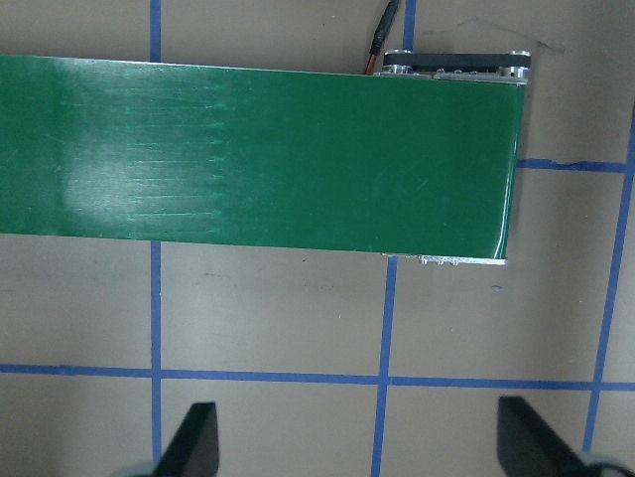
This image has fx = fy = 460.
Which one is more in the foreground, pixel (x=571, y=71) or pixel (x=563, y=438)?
Pixel (x=571, y=71).
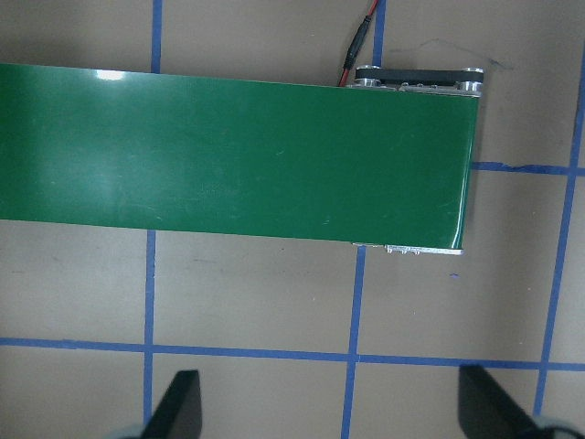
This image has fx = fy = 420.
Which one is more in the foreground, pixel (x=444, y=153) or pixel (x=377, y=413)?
Pixel (x=444, y=153).
